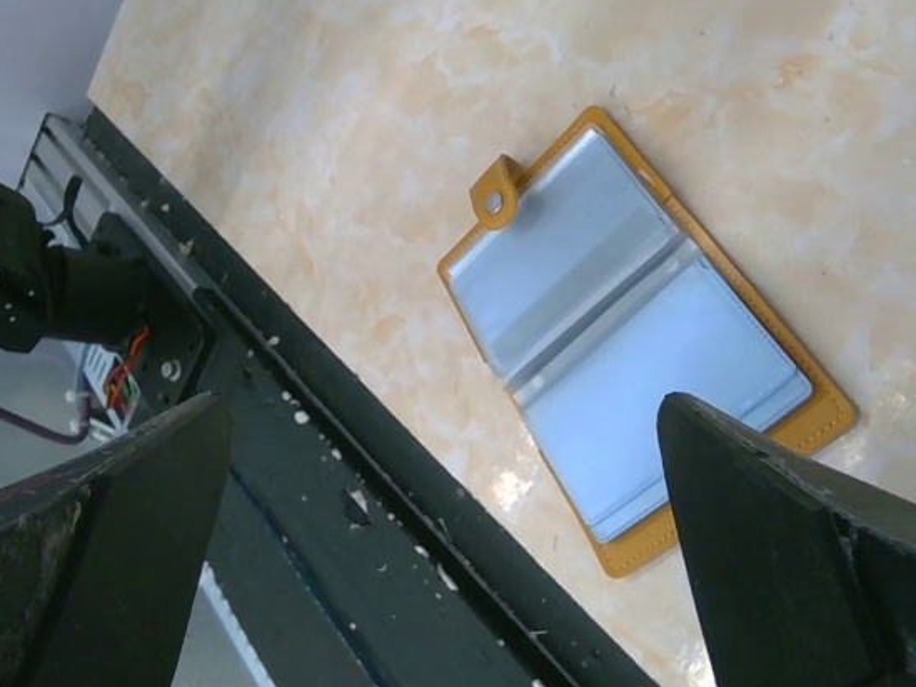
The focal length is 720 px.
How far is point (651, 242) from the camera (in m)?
0.268
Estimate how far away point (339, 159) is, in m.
0.407
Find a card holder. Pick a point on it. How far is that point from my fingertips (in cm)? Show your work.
Where the fingertips would meet: pixel (443, 406), depth ≈ 14.9 cm
Card holder: pixel (616, 317), depth ≈ 27.2 cm
Forward = object depth - fingertip depth = 27.2 - 14.9 = 12.3 cm
Right of the fingertips ≈ 6.2 cm
Down from the fingertips ≈ -1.6 cm
Distance = √(forward² + right² + down²) = √(12.3² + 6.2² + (-1.6)²) = 13.9 cm
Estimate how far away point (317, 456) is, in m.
0.377
